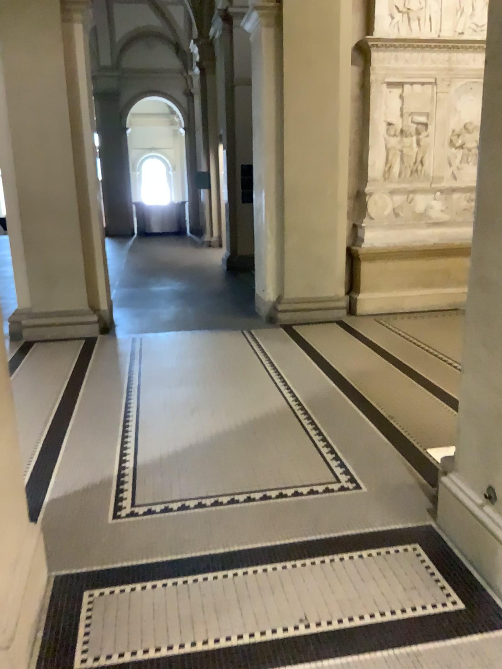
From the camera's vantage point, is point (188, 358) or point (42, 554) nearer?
point (42, 554)

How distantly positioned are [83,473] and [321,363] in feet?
7.58

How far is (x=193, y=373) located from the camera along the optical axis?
4.51 metres

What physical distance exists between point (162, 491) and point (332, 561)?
955mm

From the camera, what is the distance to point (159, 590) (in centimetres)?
213

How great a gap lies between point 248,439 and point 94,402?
127 cm

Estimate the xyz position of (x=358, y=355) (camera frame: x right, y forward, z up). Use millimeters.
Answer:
(941, 4883, -246)

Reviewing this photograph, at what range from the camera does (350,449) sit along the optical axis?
320cm

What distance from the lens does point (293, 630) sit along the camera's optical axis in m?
1.92

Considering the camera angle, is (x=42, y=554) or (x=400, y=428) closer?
(x=42, y=554)

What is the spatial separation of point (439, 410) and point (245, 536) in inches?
72.5

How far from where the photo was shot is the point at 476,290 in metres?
2.08

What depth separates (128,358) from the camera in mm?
4965

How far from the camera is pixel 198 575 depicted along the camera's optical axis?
221cm

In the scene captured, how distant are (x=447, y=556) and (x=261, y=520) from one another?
31.5 inches

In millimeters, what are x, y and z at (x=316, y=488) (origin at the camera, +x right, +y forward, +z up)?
(332, 2807, -808)

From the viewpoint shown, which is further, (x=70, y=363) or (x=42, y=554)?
(x=70, y=363)

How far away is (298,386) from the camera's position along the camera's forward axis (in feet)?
13.8

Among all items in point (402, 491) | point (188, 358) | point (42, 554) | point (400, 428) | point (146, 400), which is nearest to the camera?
point (42, 554)

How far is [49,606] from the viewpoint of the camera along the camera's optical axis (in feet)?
6.70

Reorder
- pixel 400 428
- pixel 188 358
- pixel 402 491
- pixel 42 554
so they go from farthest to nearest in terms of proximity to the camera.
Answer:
pixel 188 358 → pixel 400 428 → pixel 402 491 → pixel 42 554

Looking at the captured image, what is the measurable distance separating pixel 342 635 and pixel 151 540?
36.0 inches

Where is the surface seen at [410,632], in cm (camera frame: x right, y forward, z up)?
(54, 190, -104)
